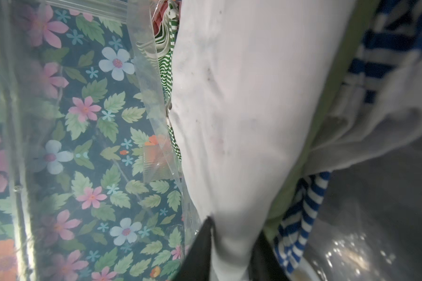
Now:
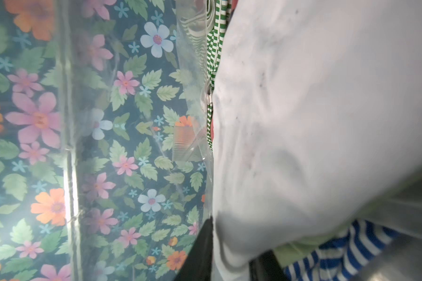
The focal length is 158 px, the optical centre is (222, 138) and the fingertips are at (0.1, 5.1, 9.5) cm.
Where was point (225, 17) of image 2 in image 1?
[174, 39]
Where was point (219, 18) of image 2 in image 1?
[172, 41]
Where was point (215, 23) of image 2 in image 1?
[171, 45]
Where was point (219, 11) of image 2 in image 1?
[171, 34]
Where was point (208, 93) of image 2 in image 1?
[169, 109]
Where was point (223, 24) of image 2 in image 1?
[173, 45]
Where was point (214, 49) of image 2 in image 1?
[170, 69]
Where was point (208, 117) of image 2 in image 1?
[171, 132]
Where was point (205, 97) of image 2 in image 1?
[167, 114]
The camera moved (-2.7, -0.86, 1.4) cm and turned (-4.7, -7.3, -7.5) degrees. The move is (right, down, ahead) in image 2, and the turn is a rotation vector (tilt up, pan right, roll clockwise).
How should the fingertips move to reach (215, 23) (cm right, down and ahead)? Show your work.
Same point in image 1: (171, 45)
Lens distortion: small, but non-square pixels can throw off triangulation
Depth by eye ~ 20.8 cm
Right of the camera ~ -0.9 cm
Down from the camera ~ -14.1 cm
From the fingertips = (right, down, depth) - fingertips = (-0.9, -14.1, 20.8) - (0.1, 5.1, 9.5) = (-1.0, -19.2, 11.3) cm
Between the fingers? no
